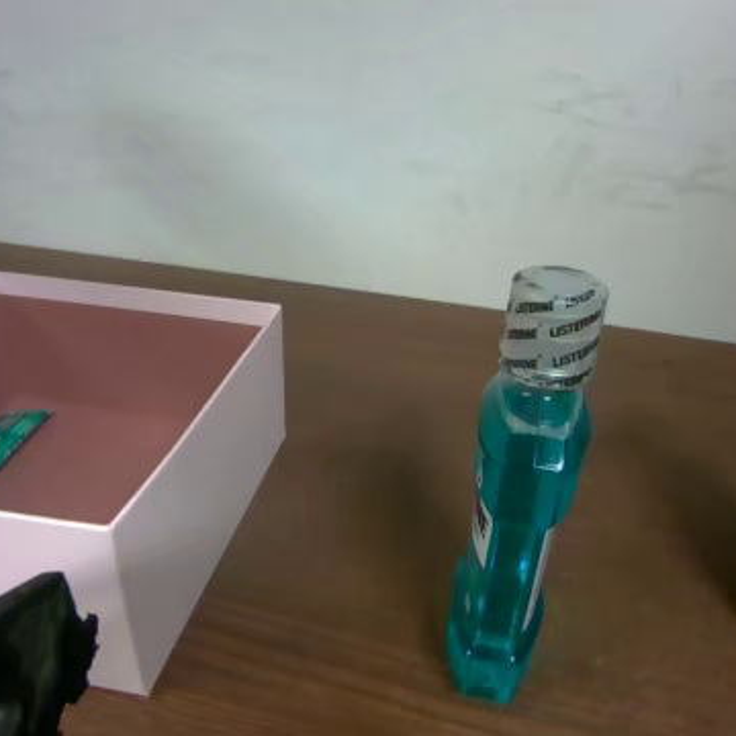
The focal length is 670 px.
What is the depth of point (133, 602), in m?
0.238
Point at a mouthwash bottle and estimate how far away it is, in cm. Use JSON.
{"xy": [534, 418], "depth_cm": 21.2}
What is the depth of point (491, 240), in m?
0.601
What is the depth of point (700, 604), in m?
0.328
